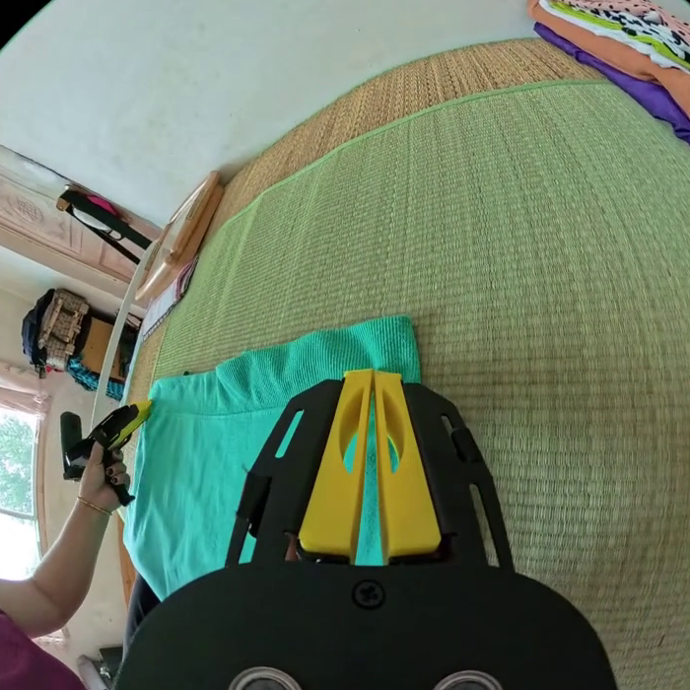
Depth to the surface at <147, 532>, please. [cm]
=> Estimated at 37.3 cm.
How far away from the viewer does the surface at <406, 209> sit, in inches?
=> The surface at <406, 209> sits about 11.7 in away.
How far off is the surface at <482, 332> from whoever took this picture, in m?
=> Roughly 0.199 m from the viewpoint.
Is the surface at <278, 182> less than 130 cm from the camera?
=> yes
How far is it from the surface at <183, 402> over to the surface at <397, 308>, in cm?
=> ~42.9 cm
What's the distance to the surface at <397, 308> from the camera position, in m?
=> I'd estimate 0.258 m.
